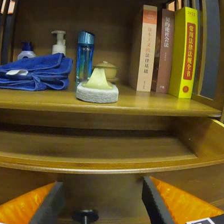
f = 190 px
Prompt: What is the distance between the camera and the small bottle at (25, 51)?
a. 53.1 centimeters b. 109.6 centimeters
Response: a.

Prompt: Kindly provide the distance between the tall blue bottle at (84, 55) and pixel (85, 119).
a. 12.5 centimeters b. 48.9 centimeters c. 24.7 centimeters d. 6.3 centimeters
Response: c.

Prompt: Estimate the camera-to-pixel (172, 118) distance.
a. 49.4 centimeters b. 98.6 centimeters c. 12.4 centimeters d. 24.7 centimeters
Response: a.

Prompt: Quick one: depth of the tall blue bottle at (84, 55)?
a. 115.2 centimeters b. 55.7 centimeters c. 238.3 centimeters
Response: b.

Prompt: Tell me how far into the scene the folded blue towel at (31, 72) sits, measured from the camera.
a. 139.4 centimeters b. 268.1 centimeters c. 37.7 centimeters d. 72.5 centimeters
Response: c.

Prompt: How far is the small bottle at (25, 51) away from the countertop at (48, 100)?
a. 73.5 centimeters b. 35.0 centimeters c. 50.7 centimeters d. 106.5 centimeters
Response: b.

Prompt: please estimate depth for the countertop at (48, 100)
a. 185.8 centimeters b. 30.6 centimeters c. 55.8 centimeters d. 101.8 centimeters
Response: b.

